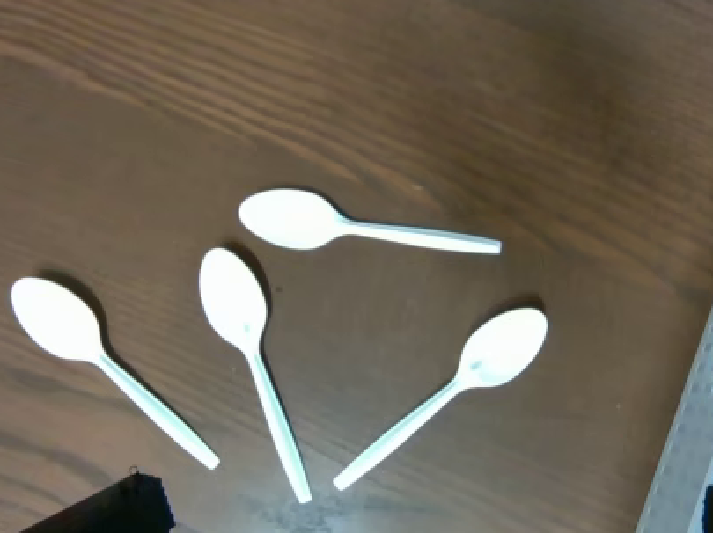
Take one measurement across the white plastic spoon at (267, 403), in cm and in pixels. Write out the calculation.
Physical span ≈ 17.0 cm
Opposite edges: (216, 248), (300, 501)
Apparent span = √((300 − 216)² + (501 − 248)²) = 267 px
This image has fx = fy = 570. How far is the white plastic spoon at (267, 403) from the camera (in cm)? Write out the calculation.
Distance from the camera = focal length × physical span / apparent span = 570 × 17.0 / 267 = 36.3 cm
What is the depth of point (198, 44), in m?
0.390
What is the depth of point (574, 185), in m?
0.383
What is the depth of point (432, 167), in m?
0.383
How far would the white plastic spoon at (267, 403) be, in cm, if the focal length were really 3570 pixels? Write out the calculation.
Distance from the camera = focal length × physical span / apparent span = 3570 × 17.0 / 267 = 227.3 cm
